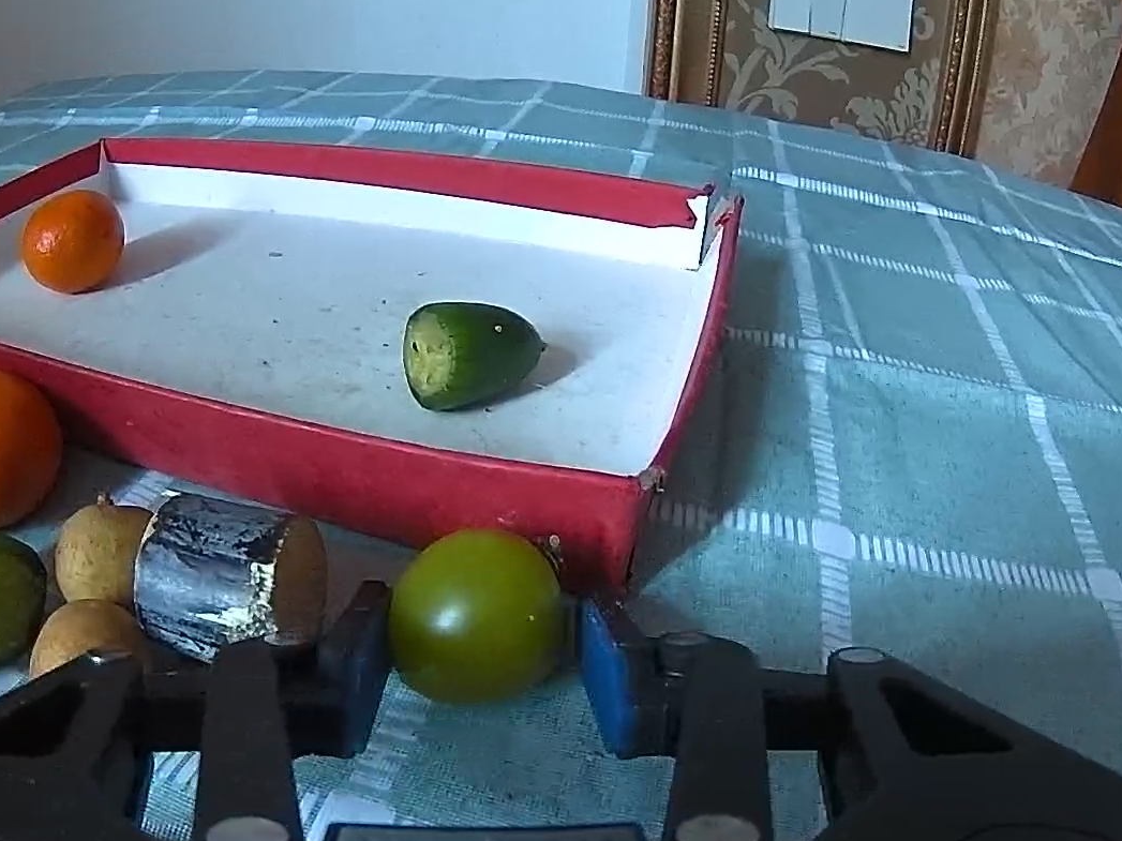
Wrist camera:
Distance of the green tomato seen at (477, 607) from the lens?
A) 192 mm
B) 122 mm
B
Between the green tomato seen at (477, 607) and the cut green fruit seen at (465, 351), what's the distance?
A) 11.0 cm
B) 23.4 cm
A
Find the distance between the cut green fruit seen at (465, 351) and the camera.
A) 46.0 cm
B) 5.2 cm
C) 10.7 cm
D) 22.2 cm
D
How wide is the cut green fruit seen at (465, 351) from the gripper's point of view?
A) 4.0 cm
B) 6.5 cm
A
